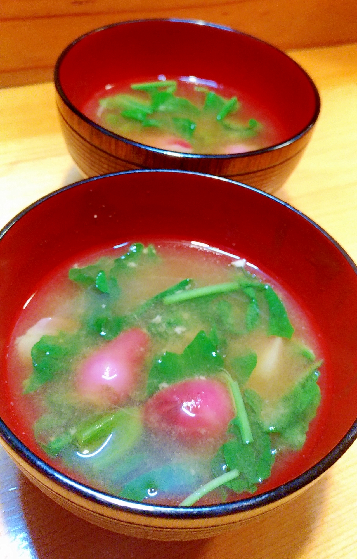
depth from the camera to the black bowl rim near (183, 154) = 265 millimetres.
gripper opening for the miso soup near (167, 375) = 107 millimetres.
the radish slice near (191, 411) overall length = 29 millimetres.
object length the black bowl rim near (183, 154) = 99 millimetres.
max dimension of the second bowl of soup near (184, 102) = 126 millimetres.
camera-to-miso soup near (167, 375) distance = 243 millimetres.
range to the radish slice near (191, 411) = 236 millimetres.
